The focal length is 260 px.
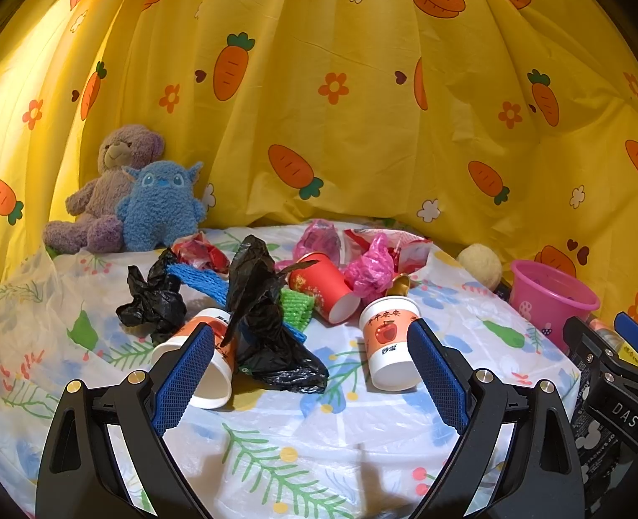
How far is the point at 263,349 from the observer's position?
0.205 meters

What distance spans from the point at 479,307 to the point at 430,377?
1.224 ft

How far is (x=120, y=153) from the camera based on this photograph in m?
0.430

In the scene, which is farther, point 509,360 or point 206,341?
point 509,360

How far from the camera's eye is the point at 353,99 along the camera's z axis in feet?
1.571

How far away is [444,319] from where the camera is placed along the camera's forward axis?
342 mm

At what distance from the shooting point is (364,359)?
0.260 metres

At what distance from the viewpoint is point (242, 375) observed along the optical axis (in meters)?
0.220

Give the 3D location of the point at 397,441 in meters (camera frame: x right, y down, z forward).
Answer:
(0.067, 0.152, 0.167)

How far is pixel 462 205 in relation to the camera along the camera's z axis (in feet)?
2.040

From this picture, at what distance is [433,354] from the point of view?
8.6cm

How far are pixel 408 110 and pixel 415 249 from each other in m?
0.299

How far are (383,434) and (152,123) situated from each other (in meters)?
0.785

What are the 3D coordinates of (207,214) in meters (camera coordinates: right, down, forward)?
(-0.255, -0.103, 0.539)

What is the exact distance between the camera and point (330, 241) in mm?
388

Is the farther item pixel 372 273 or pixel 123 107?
pixel 123 107

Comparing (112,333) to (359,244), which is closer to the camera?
(112,333)

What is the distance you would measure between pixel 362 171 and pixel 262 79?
296mm

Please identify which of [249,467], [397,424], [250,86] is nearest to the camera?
[249,467]

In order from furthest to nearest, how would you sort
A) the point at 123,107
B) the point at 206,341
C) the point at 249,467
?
the point at 123,107 → the point at 249,467 → the point at 206,341

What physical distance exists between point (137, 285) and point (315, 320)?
227 millimetres

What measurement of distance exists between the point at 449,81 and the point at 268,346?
2.431ft

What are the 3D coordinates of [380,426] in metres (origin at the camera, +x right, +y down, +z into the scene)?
(0.054, 0.144, 0.181)
